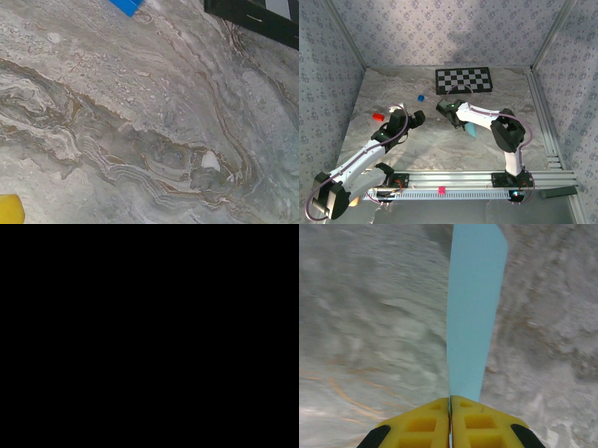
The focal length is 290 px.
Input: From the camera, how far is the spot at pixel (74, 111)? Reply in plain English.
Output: The range from the camera to the spot at pixel (74, 111) is 0.231 meters.
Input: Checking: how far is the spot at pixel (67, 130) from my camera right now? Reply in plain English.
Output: In camera coordinates, the spot at pixel (67, 130) has a depth of 0.224 meters.
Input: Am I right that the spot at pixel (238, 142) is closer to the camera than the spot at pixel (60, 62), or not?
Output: Nope.
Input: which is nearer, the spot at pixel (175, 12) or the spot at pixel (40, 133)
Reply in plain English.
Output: Of the spot at pixel (175, 12) and the spot at pixel (40, 133), the one in front from the camera's view is the spot at pixel (40, 133).
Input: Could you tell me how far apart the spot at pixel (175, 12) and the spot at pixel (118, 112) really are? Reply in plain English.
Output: distance from the spot at pixel (175, 12) to the spot at pixel (118, 112) is roughly 0.140 meters
